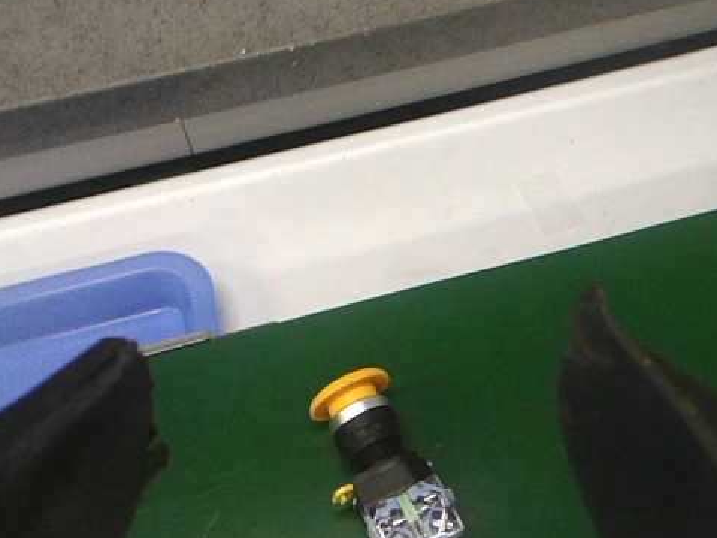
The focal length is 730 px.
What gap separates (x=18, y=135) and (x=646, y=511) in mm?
446

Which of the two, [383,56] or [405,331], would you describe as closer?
[405,331]

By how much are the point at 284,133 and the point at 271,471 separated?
0.849 ft

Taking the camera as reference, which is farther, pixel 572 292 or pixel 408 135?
pixel 408 135

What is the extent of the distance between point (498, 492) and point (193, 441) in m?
0.136

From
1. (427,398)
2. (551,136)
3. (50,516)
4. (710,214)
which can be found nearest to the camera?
(50,516)

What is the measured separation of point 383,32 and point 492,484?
0.277 meters

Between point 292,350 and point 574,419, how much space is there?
0.265 m

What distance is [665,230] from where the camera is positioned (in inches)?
14.95

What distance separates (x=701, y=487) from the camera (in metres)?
0.077

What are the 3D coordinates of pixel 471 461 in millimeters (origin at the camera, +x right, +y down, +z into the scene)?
(49, 83, 329)

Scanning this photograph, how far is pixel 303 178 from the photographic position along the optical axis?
50.6 cm

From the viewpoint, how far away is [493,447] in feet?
1.085

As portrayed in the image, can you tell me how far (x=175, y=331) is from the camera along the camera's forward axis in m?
0.441

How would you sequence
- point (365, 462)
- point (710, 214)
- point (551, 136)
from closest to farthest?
point (365, 462) → point (710, 214) → point (551, 136)

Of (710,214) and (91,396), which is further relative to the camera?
(710,214)

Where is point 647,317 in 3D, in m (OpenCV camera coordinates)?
(0.138, 0.023, 0.356)

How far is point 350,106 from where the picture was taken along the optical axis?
1.660 feet

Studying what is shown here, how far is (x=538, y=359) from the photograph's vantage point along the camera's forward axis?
350 millimetres

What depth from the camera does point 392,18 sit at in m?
0.454

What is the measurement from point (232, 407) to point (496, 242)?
0.670 feet

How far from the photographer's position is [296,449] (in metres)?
0.336

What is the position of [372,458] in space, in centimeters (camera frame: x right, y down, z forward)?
(0.6, 7.8, 31.4)
